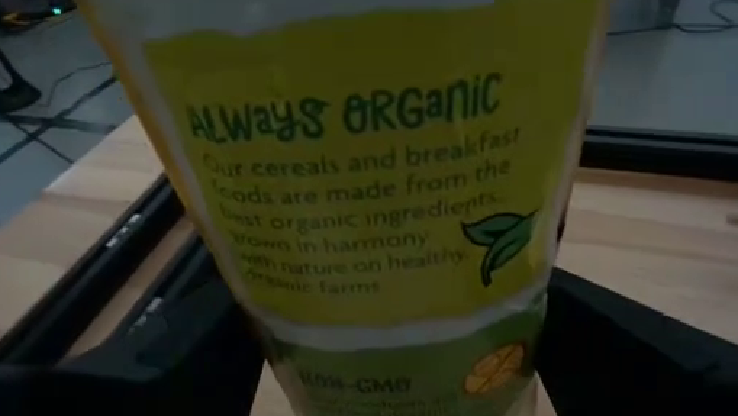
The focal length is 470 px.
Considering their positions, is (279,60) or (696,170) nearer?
(279,60)

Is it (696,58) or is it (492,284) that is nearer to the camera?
(492,284)

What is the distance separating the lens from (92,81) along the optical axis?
256.4 cm

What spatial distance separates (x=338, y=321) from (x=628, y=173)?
0.903 ft

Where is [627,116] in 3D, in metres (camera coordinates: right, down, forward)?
(0.920, -0.326, 1.679)

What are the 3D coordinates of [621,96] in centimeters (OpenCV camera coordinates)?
(95.1, -42.1, 177.3)

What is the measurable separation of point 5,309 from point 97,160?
148 mm

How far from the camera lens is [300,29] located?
0.150ft

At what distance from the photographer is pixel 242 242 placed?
6.4 centimetres

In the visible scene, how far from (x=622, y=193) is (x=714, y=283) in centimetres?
6.9

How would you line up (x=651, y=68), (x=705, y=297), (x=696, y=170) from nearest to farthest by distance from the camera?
(x=705, y=297) < (x=696, y=170) < (x=651, y=68)

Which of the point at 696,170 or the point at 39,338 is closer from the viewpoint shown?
the point at 39,338

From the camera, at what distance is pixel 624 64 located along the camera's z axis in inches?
76.19

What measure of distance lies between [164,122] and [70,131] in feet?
8.45

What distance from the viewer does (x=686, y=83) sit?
5.854 feet

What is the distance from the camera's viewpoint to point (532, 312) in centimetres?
7.8

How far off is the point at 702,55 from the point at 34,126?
10.010 ft

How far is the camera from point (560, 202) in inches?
2.67

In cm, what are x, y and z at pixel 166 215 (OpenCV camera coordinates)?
(-12.9, 0.5, 29.4)

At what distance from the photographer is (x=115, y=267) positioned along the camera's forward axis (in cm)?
26.4

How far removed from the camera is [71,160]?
6.538ft

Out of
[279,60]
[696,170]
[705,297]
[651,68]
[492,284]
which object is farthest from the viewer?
[651,68]

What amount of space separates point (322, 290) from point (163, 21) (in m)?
0.04
